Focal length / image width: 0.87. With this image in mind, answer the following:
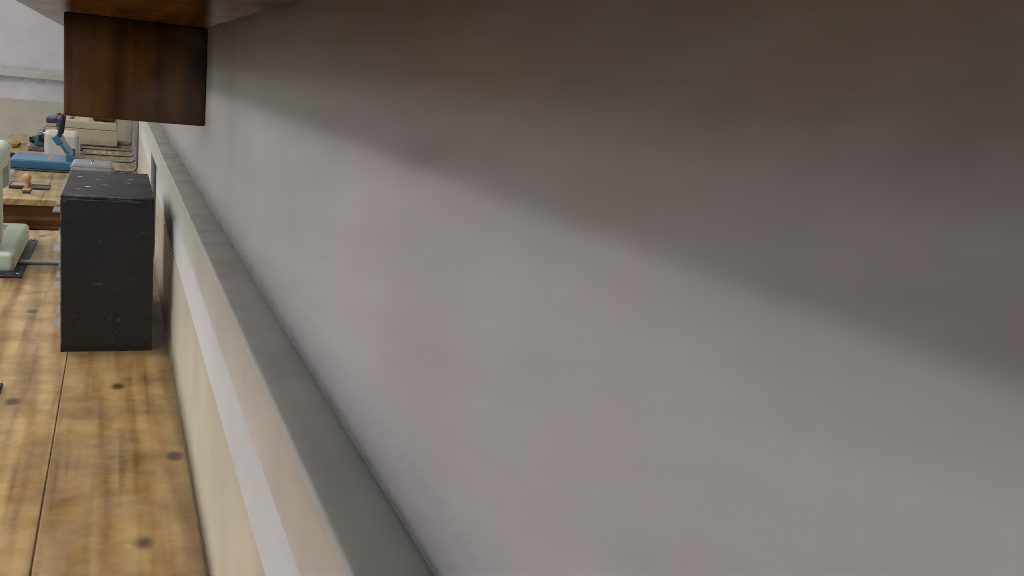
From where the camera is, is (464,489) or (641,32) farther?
(464,489)

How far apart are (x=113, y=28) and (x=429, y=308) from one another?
3.035 ft

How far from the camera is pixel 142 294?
5.668 ft

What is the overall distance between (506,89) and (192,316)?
1128 millimetres

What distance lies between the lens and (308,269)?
0.516 metres

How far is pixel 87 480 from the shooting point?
1.196m

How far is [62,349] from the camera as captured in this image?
5.558 feet

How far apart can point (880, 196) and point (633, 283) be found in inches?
2.71

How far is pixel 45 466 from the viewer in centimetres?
122.4

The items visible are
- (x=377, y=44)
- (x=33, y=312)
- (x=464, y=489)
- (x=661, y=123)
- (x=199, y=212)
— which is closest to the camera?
(x=661, y=123)

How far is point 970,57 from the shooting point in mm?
117

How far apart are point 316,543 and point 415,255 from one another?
0.385 feet

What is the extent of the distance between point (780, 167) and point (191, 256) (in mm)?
862

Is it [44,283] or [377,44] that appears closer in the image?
[377,44]

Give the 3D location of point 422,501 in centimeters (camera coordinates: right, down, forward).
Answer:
(-3.2, 7.7, 32.2)

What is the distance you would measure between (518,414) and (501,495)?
0.027 meters

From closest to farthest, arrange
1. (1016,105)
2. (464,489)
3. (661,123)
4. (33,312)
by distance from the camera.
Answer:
(1016,105) < (661,123) < (464,489) < (33,312)

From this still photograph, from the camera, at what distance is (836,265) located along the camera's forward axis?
0.138m

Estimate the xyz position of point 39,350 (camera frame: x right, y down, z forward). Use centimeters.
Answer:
(-89.1, 11.8, 169.1)

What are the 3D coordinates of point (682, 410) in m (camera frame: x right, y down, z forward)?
(0.033, 0.024, 0.175)

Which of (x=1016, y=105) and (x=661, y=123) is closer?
(x=1016, y=105)

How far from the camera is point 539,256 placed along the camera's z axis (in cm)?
23.5

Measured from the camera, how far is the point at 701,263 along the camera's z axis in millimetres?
170
